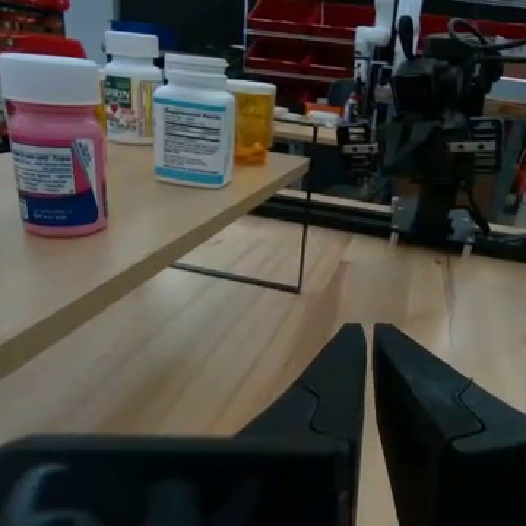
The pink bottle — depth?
20.5 cm
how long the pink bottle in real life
7.8 cm
